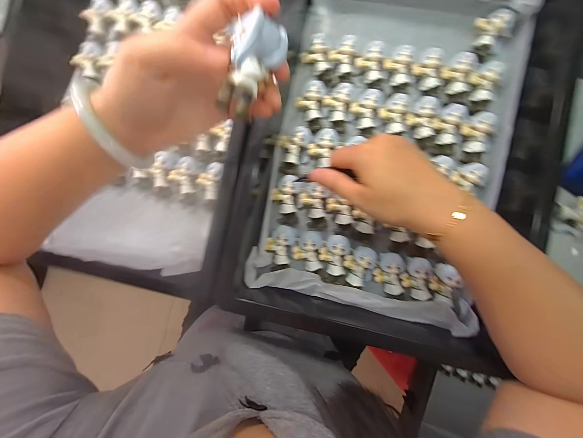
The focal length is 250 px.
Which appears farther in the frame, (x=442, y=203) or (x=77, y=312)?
(x=77, y=312)

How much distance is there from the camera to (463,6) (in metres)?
0.32

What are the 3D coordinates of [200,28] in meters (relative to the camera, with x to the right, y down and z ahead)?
(-0.055, -0.116, 0.153)

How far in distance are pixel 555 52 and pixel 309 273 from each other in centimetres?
39.8

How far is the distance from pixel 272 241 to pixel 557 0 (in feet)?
1.40

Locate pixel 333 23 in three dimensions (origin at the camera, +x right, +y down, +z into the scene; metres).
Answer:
(0.057, -0.266, 0.342)

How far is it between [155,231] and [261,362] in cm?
22.6

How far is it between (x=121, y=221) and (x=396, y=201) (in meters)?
0.36

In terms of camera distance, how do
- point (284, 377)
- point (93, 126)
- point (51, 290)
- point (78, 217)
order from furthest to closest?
1. point (51, 290)
2. point (78, 217)
3. point (284, 377)
4. point (93, 126)

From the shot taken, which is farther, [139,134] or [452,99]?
[452,99]

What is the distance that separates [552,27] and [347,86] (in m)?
0.25

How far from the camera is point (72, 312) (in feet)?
3.65

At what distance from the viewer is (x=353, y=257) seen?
1.048 ft

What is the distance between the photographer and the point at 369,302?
28.8 centimetres

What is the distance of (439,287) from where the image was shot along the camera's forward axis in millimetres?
304

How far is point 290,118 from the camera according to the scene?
1.109ft

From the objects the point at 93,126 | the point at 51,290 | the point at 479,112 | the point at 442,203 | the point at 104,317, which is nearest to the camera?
the point at 93,126

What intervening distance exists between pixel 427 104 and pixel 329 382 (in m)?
0.34

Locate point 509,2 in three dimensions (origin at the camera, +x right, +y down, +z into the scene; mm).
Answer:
(260, -258, 298)

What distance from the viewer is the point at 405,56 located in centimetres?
31.9

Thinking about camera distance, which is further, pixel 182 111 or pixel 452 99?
pixel 452 99

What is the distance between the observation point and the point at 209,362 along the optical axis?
9.36 inches

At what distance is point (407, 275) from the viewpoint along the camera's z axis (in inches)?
12.32
